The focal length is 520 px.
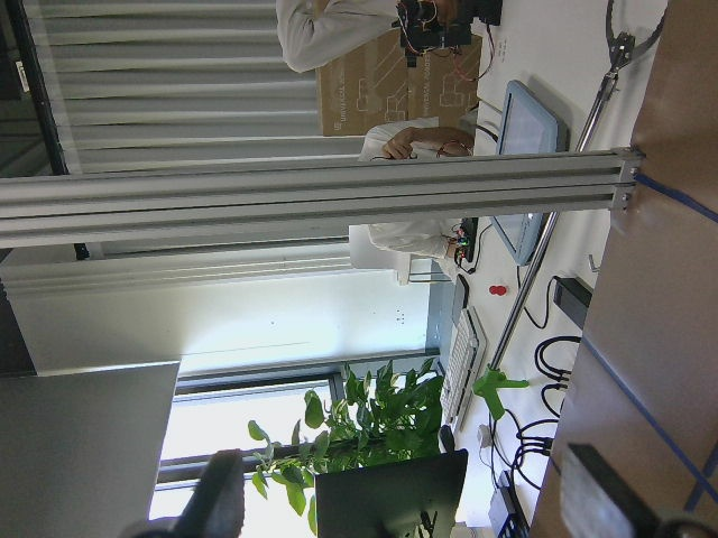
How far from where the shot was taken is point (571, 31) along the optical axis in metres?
0.816

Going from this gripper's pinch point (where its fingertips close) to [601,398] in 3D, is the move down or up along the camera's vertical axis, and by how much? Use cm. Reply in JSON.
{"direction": "down", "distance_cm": 11.6}

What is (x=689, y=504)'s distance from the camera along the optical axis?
1.784ft

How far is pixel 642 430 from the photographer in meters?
0.610

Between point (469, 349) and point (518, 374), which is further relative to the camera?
point (469, 349)

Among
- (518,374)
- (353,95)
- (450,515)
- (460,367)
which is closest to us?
(518,374)

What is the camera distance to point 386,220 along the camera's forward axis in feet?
1.815

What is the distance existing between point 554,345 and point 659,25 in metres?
0.511

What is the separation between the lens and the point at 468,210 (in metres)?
0.563

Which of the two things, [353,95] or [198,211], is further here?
[353,95]

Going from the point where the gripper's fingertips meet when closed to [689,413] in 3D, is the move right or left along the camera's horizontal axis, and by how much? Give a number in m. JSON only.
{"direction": "right", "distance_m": 0.323}

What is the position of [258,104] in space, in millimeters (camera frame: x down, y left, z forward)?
(-990, 655, 3186)

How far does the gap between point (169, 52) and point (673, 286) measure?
122.48 inches

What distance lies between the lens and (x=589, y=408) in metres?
0.720

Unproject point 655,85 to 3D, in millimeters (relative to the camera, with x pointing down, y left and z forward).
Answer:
(-189, -304, 541)

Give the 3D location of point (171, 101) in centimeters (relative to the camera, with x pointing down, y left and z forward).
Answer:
(-98.8, 116.6, 311.1)

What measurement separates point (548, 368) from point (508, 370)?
0.905ft

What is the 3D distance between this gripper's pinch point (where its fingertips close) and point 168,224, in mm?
426

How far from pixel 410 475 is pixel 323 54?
111.2 cm

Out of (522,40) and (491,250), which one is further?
(491,250)

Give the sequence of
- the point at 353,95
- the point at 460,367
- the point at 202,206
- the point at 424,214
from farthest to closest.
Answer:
the point at 353,95 > the point at 460,367 > the point at 424,214 > the point at 202,206

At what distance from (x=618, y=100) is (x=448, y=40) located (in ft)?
1.683

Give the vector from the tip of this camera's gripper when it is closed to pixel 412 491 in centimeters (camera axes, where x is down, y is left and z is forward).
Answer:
(41.5, -8.8, 93.1)

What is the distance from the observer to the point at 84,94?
3.027 meters

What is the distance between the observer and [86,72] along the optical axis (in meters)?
2.985

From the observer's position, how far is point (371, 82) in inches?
109.63

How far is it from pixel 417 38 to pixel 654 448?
95.1cm
